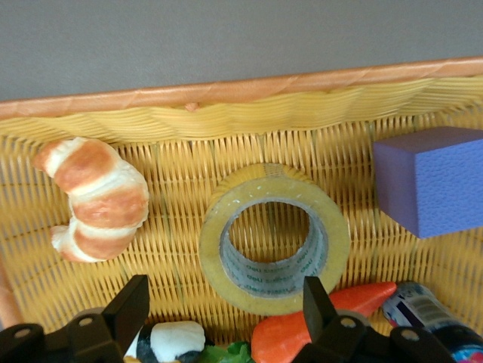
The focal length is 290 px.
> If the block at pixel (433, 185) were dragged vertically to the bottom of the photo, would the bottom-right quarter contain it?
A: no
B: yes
B
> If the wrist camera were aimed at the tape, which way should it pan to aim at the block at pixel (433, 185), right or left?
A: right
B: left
A
